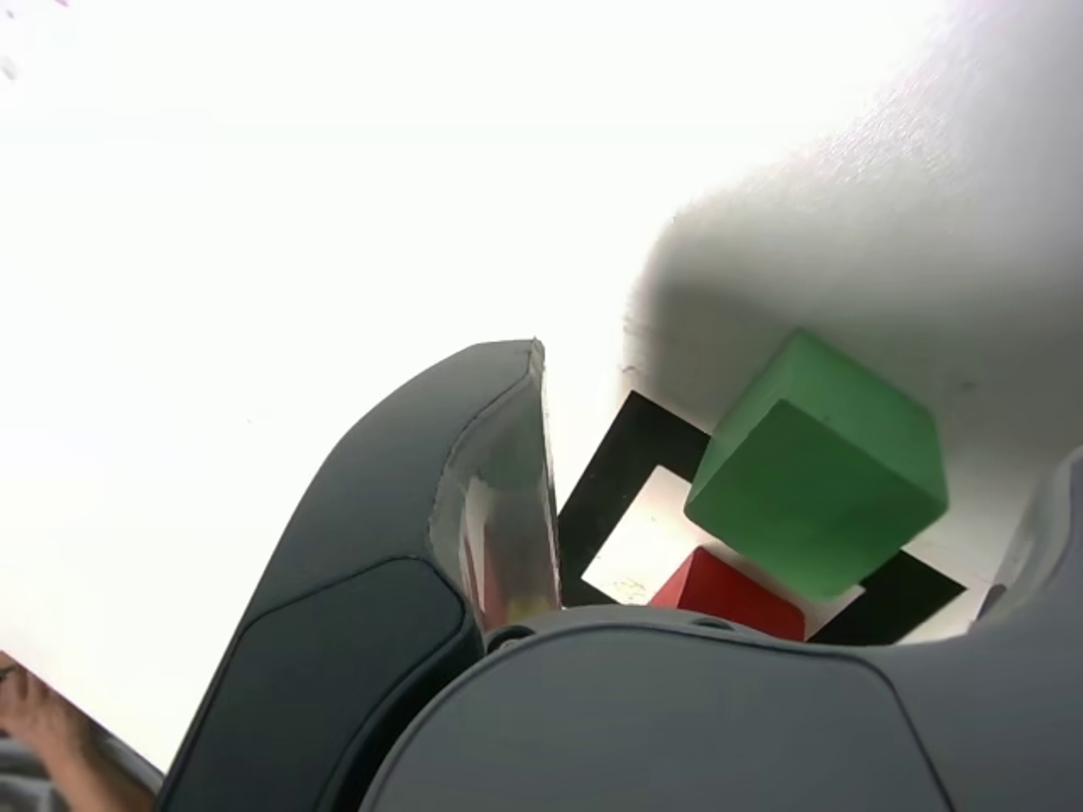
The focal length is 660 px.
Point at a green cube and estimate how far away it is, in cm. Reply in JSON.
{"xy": [823, 466], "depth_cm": 13.7}
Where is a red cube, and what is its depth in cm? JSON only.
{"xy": [728, 592], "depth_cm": 20.0}
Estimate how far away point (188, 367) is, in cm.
27.6
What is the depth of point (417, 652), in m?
0.065
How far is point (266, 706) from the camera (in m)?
0.062
